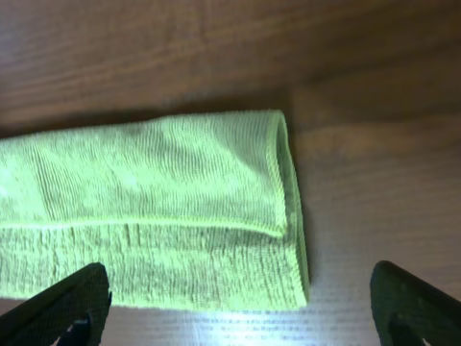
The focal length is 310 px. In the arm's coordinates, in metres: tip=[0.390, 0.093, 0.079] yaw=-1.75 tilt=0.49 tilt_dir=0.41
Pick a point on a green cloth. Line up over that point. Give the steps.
Green cloth: pixel (159, 197)
Going straight down, the gripper lands at: (273, 235)
Offset right in the picture ~ -0.069 m
Offset up in the picture ~ 0.017 m
Picture right, in the arm's axes = (cos(yaw), sin(yaw)) = (cos(-1.75), sin(-1.75)) = (-0.178, -0.984)
Picture up, in the arm's axes = (-sin(yaw), cos(yaw)) = (0.984, -0.178)
Move = offset right * picture right + offset up * picture up = -0.069 * (-0.178, -0.984) + 0.017 * (0.984, -0.178) = (0.029, 0.065) m
Goal = tip + move = (0.390, 0.093) + (0.029, 0.065) = (0.419, 0.158) m
Distance to move = sqrt(0.029**2 + 0.065**2) = 0.071 m
Lined up before the move (within 0.02 m)? 0.071 >= 0.02, so no
